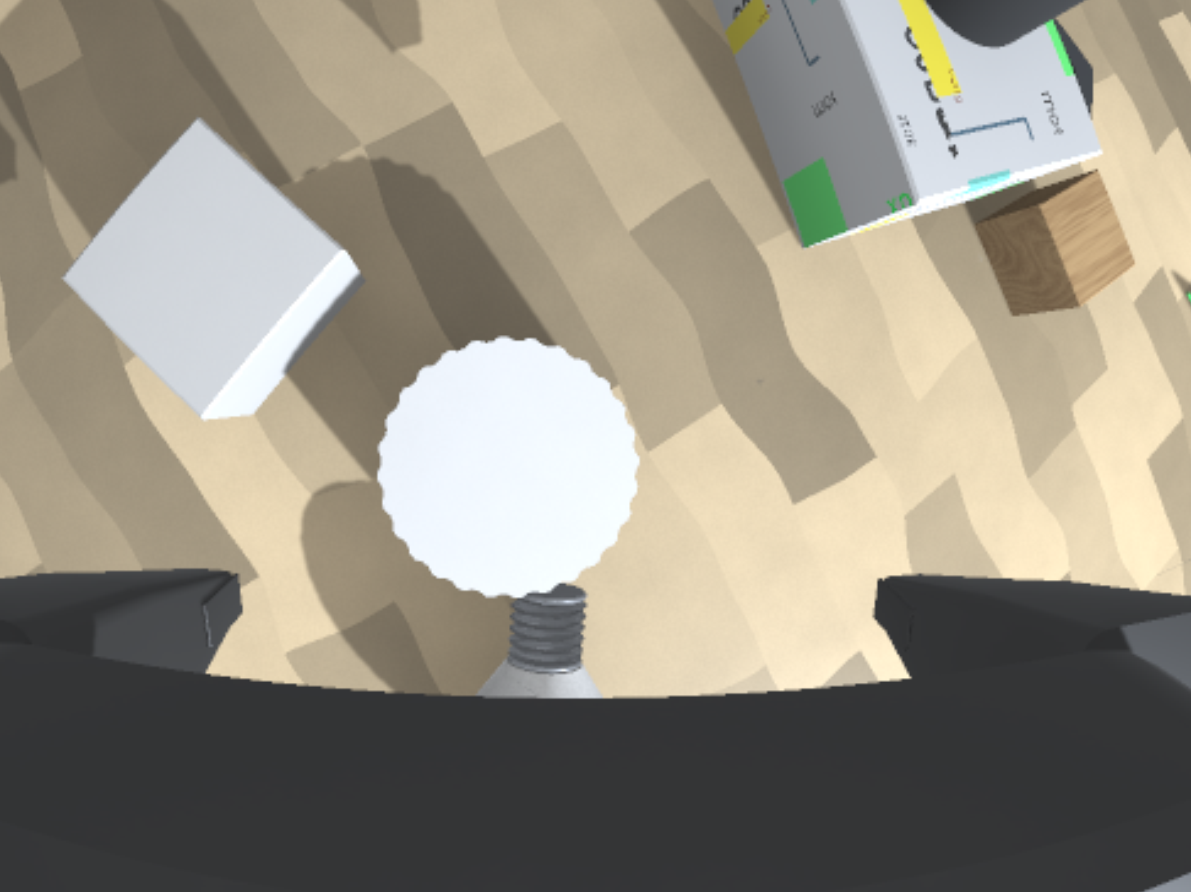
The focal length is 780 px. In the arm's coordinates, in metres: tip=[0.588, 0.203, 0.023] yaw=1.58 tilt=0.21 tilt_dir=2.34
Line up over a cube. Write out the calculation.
Cube: pixel (214, 275)
Going straight down, the gripper lands at: (531, 561)
Error right in the picture ≈ -0.062 m
Error up in the picture ≈ 0.056 m
Picture right, in the arm's axes = (cos(yaw), sin(yaw)) = (cos(1.58), sin(1.58)) = (-0.009, 1.000)
Picture up, in the arm's axes = (-sin(yaw), cos(yaw)) = (-1.000, -0.009)
Move = error right × picture right + error up × picture up = -0.062 × (-0.009, 1.000) + 0.056 × (-1.000, -0.009) = (-0.055, -0.063) m
Goal = tip + move = (0.588, 0.203) + (-0.055, -0.063) = (0.533, 0.140) m
Length of the move = √((-0.055)² + (-0.063)²) = 0.084 m
Already lined up (within 0.02 m)? 0.084 ≥ 0.02, so no
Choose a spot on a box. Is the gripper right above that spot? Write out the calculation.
Box: pixel (871, 37)
Going straight down, the gripper lands at: (531, 561)
Error right in the picture ≈ 0.066 m
Error up in the picture ≈ 0.109 m
Picture right, in the arm's axes = (cos(yaw), sin(yaw)) = (cos(1.58), sin(1.58)) = (-0.009, 1.000)
Picture up, in the arm's axes = (-sin(yaw), cos(yaw)) = (-1.000, -0.009)
Move = error right × picture right + error up × picture up = 0.066 × (-0.009, 1.000) + 0.109 × (-1.000, -0.009) = (-0.110, 0.065) m
Goal = tip + move = (0.588, 0.203) + (-0.110, 0.065) = (0.478, 0.268) m
Length of the move = √((-0.110)² + 0.065²) = 0.128 m
Lined up (within 0.02 m)? 0.128 ≥ 0.02, so no
